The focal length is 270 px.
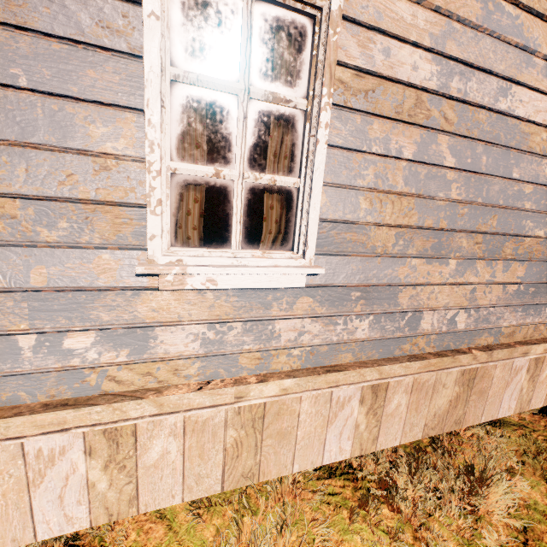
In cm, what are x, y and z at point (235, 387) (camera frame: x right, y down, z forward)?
(-23, 69, 166)

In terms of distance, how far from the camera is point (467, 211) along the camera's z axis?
2.10 m

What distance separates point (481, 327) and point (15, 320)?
3.32m

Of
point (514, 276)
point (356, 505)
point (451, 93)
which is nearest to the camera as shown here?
point (451, 93)

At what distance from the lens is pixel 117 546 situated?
1803 mm

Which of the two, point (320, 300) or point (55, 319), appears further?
point (320, 300)

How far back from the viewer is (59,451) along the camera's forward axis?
1611mm

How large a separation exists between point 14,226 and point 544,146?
3.57 metres

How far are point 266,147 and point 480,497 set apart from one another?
9428mm

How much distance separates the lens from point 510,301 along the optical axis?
252 centimetres

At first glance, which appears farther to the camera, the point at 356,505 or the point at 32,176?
the point at 356,505

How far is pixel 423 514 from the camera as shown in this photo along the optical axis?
2.18 m

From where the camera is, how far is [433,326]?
2.26 m

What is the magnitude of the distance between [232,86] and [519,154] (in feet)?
7.45

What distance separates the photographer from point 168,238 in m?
1.47

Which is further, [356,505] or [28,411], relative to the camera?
[356,505]

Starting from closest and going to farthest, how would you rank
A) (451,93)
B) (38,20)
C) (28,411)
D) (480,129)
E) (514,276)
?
(38,20), (28,411), (451,93), (480,129), (514,276)

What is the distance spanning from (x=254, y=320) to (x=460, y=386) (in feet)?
7.98

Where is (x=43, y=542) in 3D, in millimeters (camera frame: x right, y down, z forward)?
(-1457, 1701, 1730)

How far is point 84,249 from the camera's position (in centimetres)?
133

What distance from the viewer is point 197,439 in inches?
74.8

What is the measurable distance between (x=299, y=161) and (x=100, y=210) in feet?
3.65

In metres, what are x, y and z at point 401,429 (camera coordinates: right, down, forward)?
(1.22, 1.49, 2.61)
